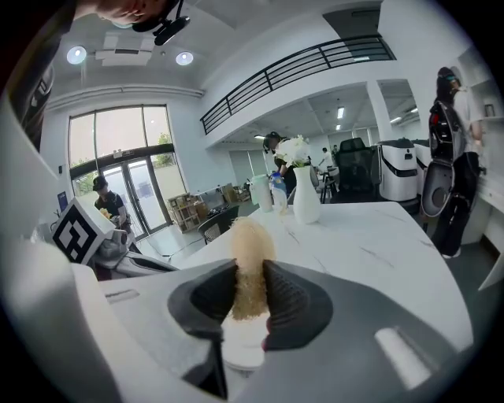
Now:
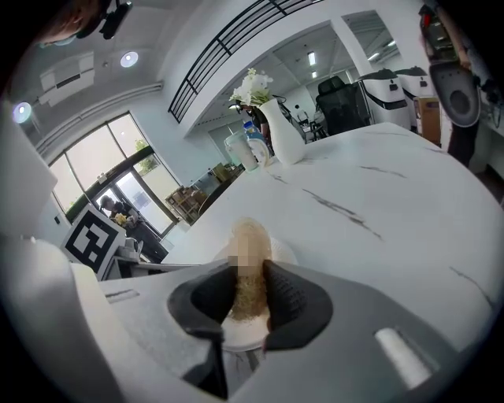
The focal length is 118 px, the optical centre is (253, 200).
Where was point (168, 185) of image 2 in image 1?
[176, 187]
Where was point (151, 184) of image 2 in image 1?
[160, 180]
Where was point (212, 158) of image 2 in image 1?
[224, 176]
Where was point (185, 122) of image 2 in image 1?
[212, 136]
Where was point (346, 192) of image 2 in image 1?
[344, 267]
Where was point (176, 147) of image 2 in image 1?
[196, 155]
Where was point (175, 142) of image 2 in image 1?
[196, 150]
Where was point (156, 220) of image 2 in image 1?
[151, 215]
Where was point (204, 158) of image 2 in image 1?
[217, 174]
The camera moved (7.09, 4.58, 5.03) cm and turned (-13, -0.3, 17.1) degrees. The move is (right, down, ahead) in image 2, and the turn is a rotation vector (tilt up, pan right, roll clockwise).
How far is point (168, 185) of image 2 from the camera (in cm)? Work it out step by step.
Match in image 1: (176, 187)
Lens distortion: too large to triangulate
Depth by eye ≈ 359.4 cm
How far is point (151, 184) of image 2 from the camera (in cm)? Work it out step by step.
Match in image 1: (160, 180)
Lens distortion: too large to triangulate
Depth by eye ≈ 318.7 cm
